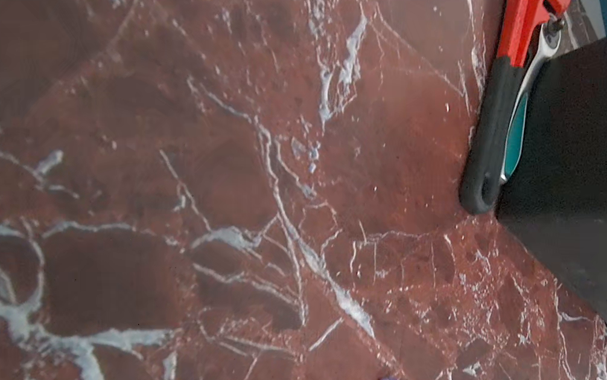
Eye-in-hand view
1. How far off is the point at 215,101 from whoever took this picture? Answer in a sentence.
I'd say 18.1 cm.
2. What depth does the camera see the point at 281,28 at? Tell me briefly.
Close to 19.9 cm.
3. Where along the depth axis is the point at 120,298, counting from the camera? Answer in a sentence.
It's roughly 15.7 cm from the lens.
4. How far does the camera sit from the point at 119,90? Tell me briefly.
16.4 cm or so.
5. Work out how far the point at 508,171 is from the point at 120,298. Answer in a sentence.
I'd say 23.5 cm.
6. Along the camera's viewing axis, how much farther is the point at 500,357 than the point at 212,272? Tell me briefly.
Something like 8.8 cm.
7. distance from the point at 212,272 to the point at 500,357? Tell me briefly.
Best guess: 20.9 cm.
